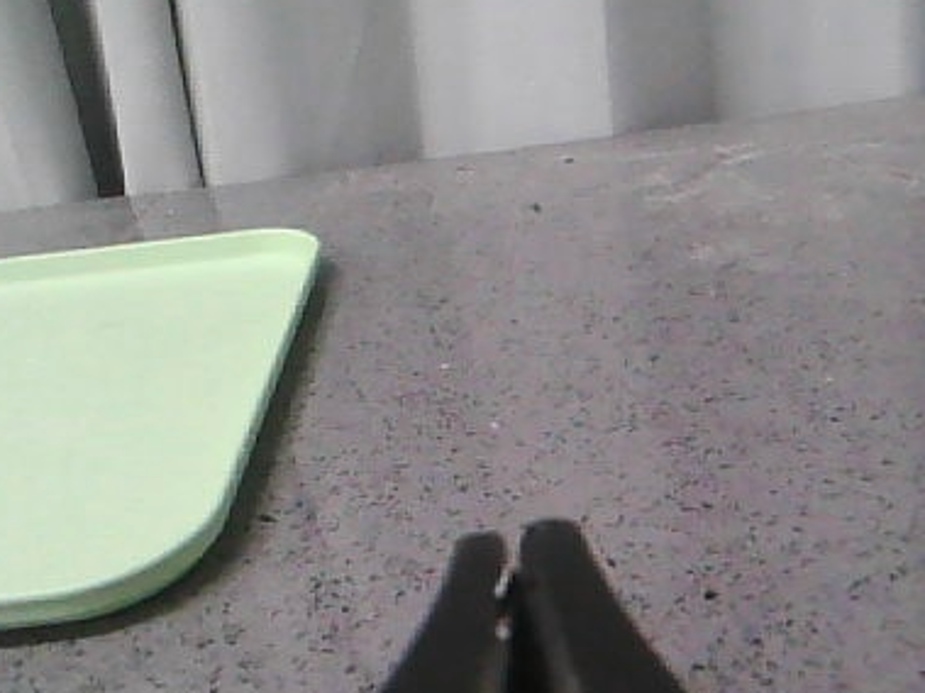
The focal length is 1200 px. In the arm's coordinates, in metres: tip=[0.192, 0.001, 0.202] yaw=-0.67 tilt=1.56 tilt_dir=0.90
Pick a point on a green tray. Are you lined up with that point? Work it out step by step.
Green tray: pixel (3, 442)
Where the gripper would land if lowered straight down: below the image
Error right in the image ≈ -0.185 m
Error up in the image ≈ 0.248 m
Image right, in the arm's axes = (cos(yaw), sin(yaw)) = (cos(-0.67), sin(-0.67)) = (0.784, -0.621)
Image up, in the arm's axes = (-sin(yaw), cos(yaw)) = (0.621, 0.784)
Move = error right × image right + error up × image up = -0.185 × (0.784, -0.621) + 0.248 × (0.621, 0.784) = (0.009, 0.309) m
Target = tip + move = (0.192, 0.001) + (0.009, 0.309) = (0.201, 0.310) m
Length of the move = √(0.009² + 0.309²) = 0.309 m
Lined up (within 0.02 m)? 0.309 ≥ 0.02, so no
